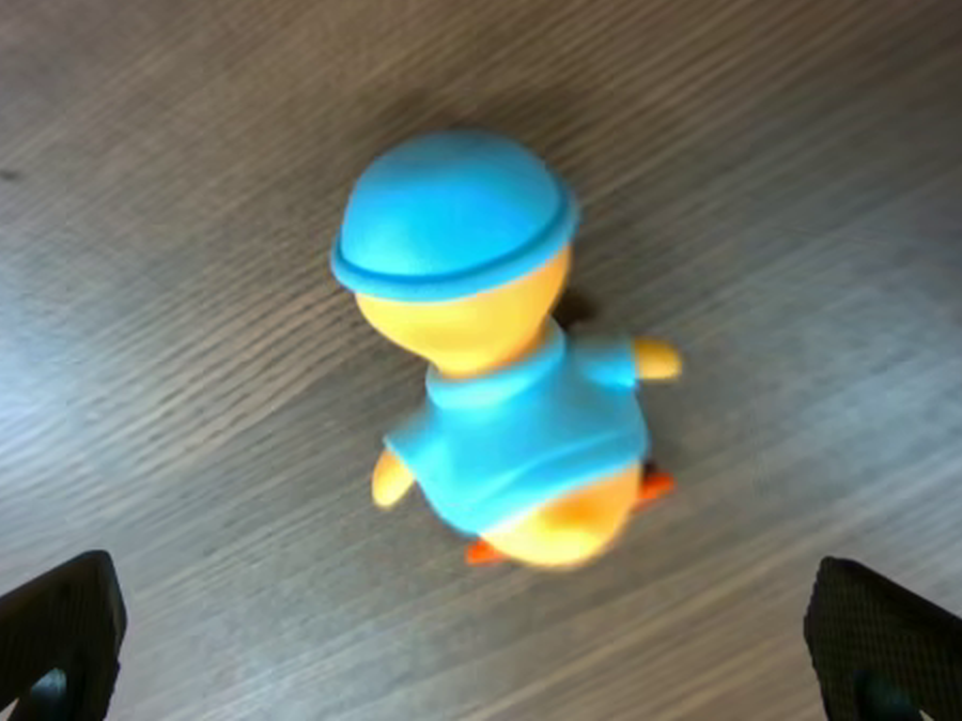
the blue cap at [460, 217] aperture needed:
5.0 centimetres.
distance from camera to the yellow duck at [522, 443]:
15.3 centimetres.
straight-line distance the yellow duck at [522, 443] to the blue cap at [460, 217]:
5.2 centimetres.
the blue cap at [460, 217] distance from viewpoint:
13.8 centimetres.
